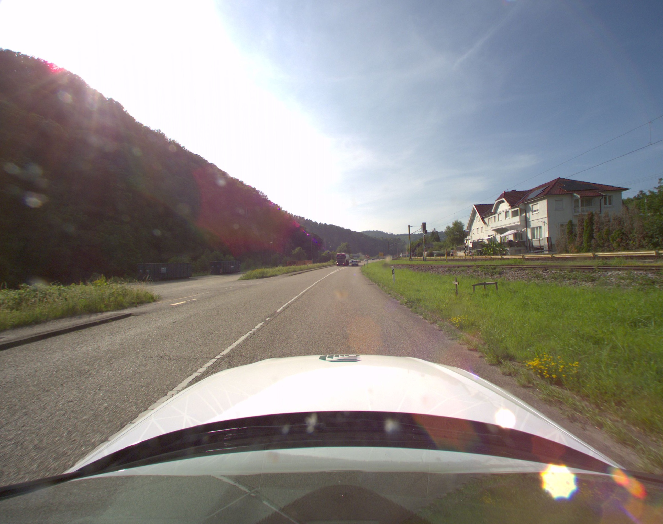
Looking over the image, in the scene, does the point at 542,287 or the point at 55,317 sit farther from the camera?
the point at 542,287

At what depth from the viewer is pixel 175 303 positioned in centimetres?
961

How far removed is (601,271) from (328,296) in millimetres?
9577

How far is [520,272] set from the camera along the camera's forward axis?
11048mm

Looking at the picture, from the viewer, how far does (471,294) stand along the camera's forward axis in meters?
8.41

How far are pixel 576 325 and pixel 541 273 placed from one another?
23.8 feet

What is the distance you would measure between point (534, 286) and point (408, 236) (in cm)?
4561

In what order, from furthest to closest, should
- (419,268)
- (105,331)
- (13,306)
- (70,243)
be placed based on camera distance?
(70,243) → (419,268) → (13,306) → (105,331)

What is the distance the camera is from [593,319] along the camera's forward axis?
14.1 feet

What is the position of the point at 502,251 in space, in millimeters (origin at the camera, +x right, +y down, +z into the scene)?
(28994, -1624, 43157)

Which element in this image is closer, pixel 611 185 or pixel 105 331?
pixel 105 331

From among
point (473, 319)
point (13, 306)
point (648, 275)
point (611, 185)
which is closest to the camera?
point (473, 319)

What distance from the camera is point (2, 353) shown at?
4363 millimetres

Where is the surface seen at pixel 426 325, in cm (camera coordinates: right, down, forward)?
(214, 152, 588)

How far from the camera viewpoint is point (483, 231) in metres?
55.4

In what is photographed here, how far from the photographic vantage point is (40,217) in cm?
6443

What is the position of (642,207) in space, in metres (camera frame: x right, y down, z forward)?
(23.78, -4.07, 19.23)

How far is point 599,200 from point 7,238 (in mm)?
112711

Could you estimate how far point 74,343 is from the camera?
485cm

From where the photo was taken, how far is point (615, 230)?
2180cm

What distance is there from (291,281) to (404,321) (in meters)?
14.7

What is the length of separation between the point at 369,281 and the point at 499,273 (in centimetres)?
901

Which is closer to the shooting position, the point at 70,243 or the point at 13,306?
the point at 13,306
